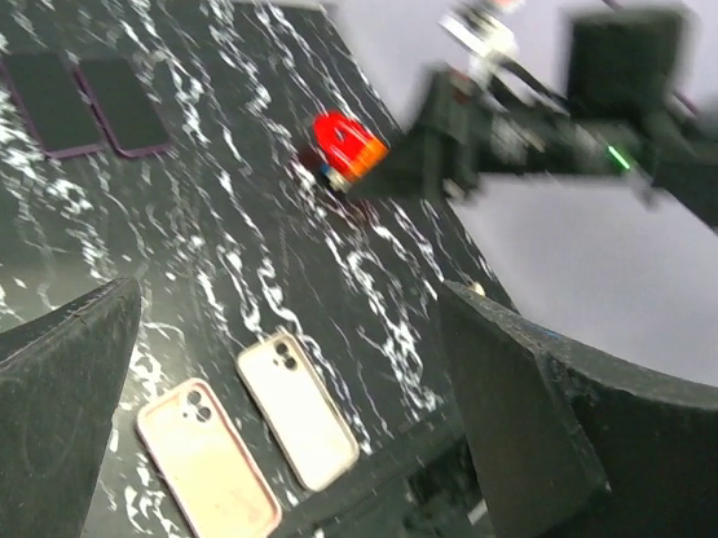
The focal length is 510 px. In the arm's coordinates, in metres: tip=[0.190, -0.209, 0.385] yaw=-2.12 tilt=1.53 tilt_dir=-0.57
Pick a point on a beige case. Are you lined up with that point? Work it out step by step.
Beige case: at (219, 486)
Going straight down, the gripper lands at: (73, 491)
Error right in the picture ~ 0.121 m
Error up in the picture ~ 0.014 m
Picture right, in the arm's axes = (cos(yaw), sin(yaw)) = (cos(-2.12), sin(-2.12)) = (-0.522, -0.853)
Picture up, in the arm's axes = (-sin(yaw), cos(yaw)) = (0.853, -0.522)
Move = error right * picture right + error up * picture up = 0.121 * (-0.522, -0.853) + 0.014 * (0.853, -0.522) = (-0.051, -0.111) m
Goal = tip + move = (0.190, -0.209) + (-0.051, -0.111) = (0.139, -0.320) m
Length of the move = sqrt((-0.051)**2 + (-0.111)**2) = 0.122 m
Lined up (within 0.02 m)? 0.122 >= 0.02, so no
